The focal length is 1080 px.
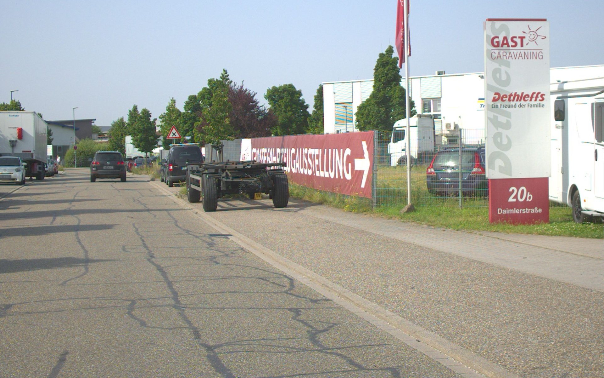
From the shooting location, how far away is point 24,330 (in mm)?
10107

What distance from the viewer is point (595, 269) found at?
1371 cm

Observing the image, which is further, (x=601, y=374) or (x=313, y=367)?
(x=313, y=367)

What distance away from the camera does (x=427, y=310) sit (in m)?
10.9

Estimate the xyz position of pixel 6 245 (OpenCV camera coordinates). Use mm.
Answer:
(-5589, 1137, 20503)

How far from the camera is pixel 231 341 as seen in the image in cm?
934

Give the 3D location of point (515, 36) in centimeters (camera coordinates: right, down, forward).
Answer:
(413, -283, 2065)

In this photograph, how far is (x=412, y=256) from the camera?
1619cm

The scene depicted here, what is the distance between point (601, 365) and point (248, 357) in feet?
8.88

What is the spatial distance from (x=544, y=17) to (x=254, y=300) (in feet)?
35.6

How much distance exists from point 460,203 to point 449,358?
1758 centimetres

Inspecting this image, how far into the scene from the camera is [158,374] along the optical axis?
26.2 feet

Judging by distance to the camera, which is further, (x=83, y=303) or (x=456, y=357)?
(x=83, y=303)

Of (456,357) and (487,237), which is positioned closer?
(456,357)

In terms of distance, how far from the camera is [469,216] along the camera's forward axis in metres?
23.1

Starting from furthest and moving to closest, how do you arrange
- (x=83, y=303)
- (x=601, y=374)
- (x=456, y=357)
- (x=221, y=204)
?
(x=221, y=204) → (x=83, y=303) → (x=456, y=357) → (x=601, y=374)

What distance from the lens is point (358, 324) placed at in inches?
415

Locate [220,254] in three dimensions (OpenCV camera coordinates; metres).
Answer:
(-1.35, 1.16, 18.23)

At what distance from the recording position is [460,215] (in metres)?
23.2

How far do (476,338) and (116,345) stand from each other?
3.09m

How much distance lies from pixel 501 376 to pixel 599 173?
504 inches

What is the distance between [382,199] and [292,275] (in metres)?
12.6

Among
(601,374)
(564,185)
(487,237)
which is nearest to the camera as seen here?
(601,374)
